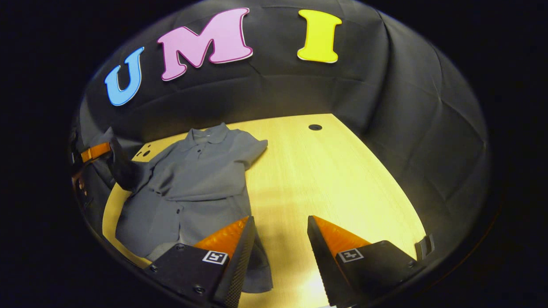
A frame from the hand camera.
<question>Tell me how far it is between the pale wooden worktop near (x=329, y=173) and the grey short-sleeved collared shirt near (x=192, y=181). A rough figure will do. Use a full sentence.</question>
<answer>Taking depth into account, the pale wooden worktop near (x=329, y=173) and the grey short-sleeved collared shirt near (x=192, y=181) are 36 cm apart.</answer>
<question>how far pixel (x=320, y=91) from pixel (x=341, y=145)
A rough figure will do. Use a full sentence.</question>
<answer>Pixel (x=341, y=145) lies at a distance from pixel (x=320, y=91) of about 28 cm.</answer>
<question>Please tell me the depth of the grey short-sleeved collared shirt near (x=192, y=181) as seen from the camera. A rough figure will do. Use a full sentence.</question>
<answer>In camera coordinates, the grey short-sleeved collared shirt near (x=192, y=181) has a depth of 33 cm.</answer>
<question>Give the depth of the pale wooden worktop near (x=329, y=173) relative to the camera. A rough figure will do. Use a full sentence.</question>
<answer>The camera sees the pale wooden worktop near (x=329, y=173) at a depth of 33 cm.</answer>
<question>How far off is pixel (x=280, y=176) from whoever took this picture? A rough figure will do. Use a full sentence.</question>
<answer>From where the picture was taken, pixel (x=280, y=176) is about 34 cm away.</answer>
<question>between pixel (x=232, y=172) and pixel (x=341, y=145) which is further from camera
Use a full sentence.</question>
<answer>Between pixel (x=232, y=172) and pixel (x=341, y=145), the one lying at greater depth is pixel (x=341, y=145).</answer>
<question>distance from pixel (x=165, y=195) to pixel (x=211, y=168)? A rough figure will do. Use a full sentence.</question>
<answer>The real-world distance between pixel (x=165, y=195) and pixel (x=211, y=168) is approximately 17 cm.</answer>
